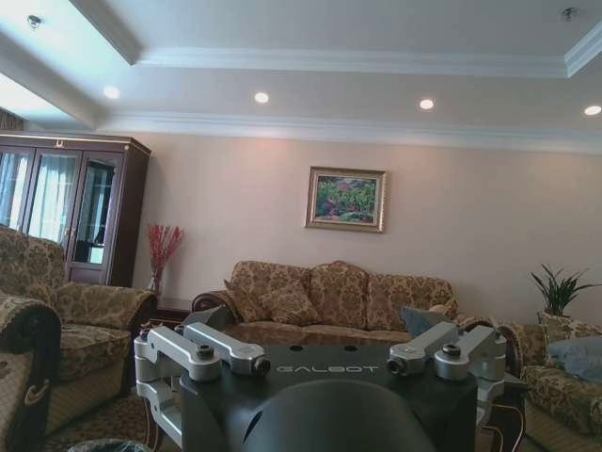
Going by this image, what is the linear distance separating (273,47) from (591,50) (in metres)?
2.25

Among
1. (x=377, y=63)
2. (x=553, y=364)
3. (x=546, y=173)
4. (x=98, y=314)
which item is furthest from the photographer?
(x=546, y=173)

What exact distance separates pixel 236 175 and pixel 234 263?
36.87 inches

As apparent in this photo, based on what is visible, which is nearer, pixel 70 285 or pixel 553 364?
pixel 553 364

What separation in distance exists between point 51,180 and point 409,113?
369.0cm

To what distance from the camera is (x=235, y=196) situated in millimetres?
3929

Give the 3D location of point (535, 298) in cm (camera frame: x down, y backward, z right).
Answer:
(66.1, -350.7, 231.0)

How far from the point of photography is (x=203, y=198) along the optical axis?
3961 mm

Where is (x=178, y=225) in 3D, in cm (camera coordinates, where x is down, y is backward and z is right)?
(-4.1, -394.7, -126.0)

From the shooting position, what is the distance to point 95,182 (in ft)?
12.20

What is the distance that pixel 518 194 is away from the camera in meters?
3.65

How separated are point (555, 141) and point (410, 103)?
1612 mm

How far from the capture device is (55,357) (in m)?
1.69

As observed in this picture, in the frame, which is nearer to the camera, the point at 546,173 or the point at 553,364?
the point at 553,364

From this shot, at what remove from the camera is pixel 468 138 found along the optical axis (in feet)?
12.33

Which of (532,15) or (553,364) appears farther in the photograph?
(532,15)

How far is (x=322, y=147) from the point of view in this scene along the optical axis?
153.85 inches

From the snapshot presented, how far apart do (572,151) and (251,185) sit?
327.7 cm

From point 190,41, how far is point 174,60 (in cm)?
22.9

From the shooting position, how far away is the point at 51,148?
3.74 metres

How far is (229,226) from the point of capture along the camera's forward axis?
3894mm

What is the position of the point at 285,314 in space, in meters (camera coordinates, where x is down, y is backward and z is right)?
(0.723, -3.112, -0.087)

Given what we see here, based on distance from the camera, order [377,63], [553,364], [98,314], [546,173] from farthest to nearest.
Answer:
[546,173], [377,63], [98,314], [553,364]
